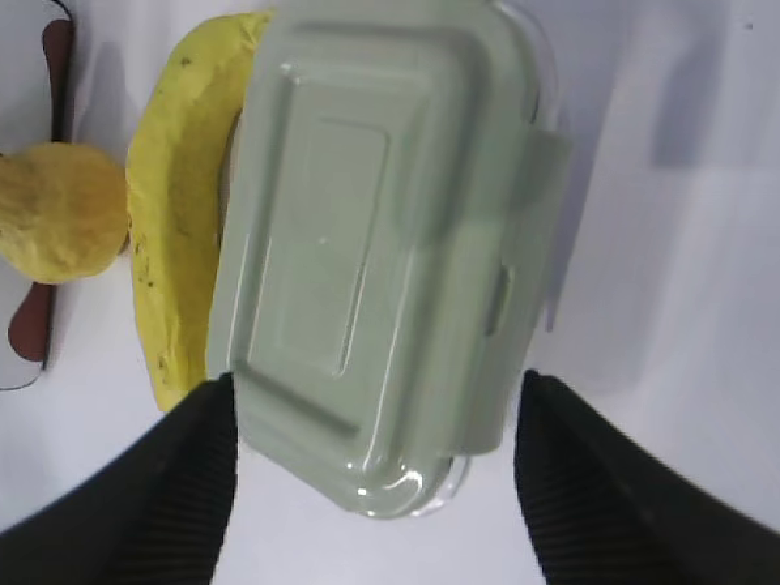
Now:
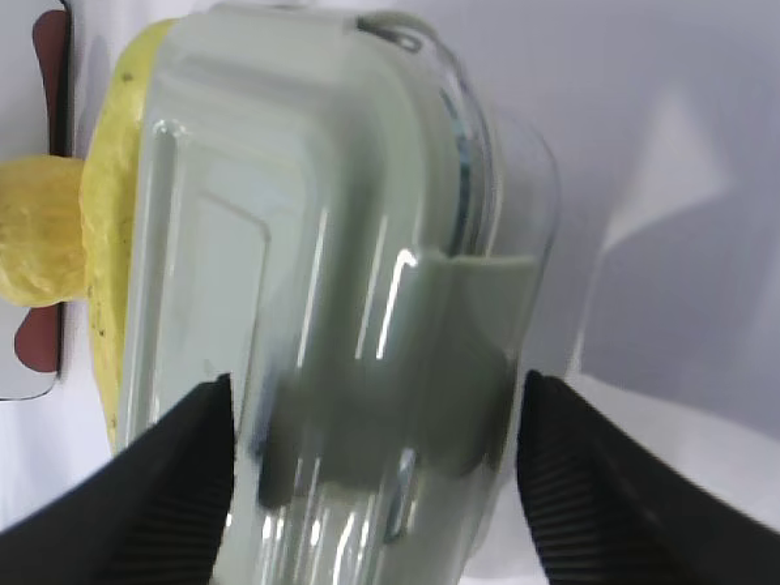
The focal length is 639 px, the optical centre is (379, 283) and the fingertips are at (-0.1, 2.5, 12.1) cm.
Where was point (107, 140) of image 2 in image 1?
[160, 115]
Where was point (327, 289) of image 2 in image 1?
[449, 163]
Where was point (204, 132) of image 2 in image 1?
[325, 67]
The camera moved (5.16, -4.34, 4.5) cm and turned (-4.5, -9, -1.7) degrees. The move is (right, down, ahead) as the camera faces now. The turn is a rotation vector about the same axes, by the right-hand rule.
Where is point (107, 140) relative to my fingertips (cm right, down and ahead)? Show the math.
Same point in image 1: (160, 115)
Lens distortion: small
Corrected for the turn = (160, 115) rotated by (4.5, 9, 1.7) degrees = (269, 63)
Shift in x = 269 − 107 = 162 px
Pixels from centre = 269 − 379 = -110 px
Depth = (focal length × move right − pixels from centre × move ahead) / shift = (639 × 5.16 − (-110) × 4.5) / 162 = (3297.24 − (-495)) / 162 = 3792.24 / 162 = 23.4 cm
Right of the camera = (x − centre x) × depth / focal length = (107 − 379) × 23.4 / 639 = -10.0 cm
Down from the camera = (y − centre y) × depth / focal length = (140 − 283) × 23.4 / 639 = -5.2 cm
Offset = (right, down, depth) − fingertips = (-10.0, -5.2, 23.4) − (-0.1, 2.5, 12.1) = (-9.9, -7.7, 11.3) cm
Would the fingertips close on that exact spot? no
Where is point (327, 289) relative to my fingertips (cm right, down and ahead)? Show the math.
Same point in image 1: (449, 163)
Lens distortion: small
Corrected for the turn = (449, 163) rotated by (4.5, 9, 1.7) degrees = (560, 109)
Shift in x = 560 − 327 = 233 px
Pixels from centre = 560 − 379 = 181 px
Depth = (focal length × move right − pixels from centre × move ahead) / shift = (639 × 5.16 − 181 × 4.5) / 233 = (3297.24 − 814.5) / 233 = 2482.74 / 233 = 10.7 cm
Right of the camera = (x − centre x) × depth / focal length = (327 − 379) × 10.7 / 639 = -0.9 cm
Down from the camera = (y − centre y) × depth / focal length = (289 − 283) × 10.7 / 639 = 0.1 cm
Offset = (right, down, depth) − fingertips = (-0.9, 0.1, 10.7) − (-0.1, 2.5, 12.1) = (-0.8, -2.4, -1.4) cm
Would the fingertips close on that exact spot? no
